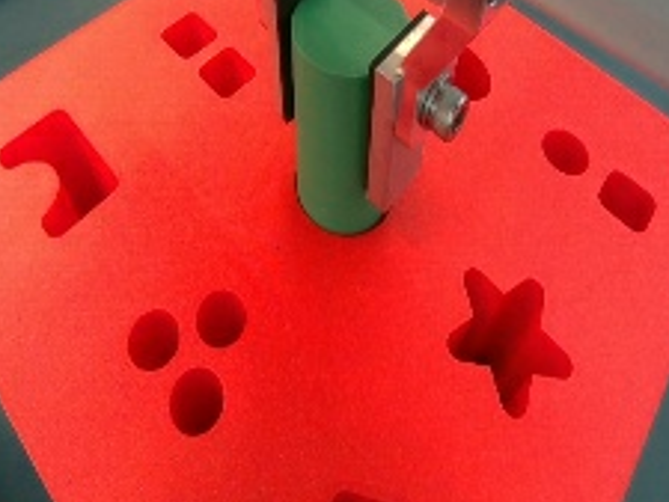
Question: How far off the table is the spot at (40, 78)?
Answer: Its height is 4.6 centimeters.

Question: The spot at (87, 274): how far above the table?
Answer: It's 4.7 centimeters up.

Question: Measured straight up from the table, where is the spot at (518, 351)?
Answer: It's 3.2 centimeters up.

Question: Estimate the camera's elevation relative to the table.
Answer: The camera is at 17.6 centimeters.

